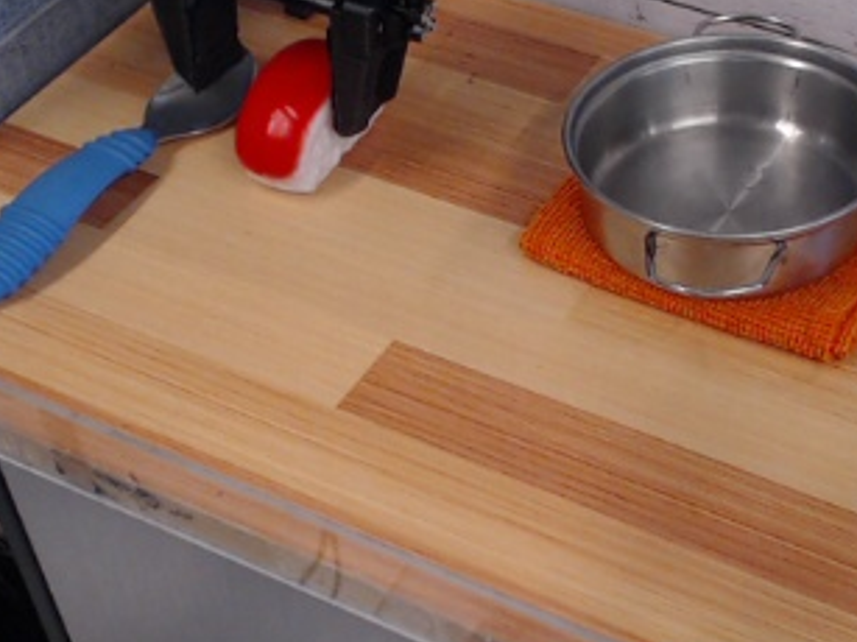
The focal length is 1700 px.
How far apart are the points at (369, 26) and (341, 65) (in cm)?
2.0
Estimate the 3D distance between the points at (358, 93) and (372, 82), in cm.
0.7
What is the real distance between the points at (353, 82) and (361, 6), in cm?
2.7
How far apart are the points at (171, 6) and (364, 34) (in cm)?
6.8
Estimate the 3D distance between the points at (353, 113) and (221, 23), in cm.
6.0
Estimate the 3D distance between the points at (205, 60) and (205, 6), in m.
0.02
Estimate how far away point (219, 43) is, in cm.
54.9
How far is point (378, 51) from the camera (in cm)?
50.4
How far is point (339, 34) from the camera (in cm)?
50.3
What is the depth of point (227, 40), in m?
0.55
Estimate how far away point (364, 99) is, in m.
0.52
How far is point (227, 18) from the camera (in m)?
0.55
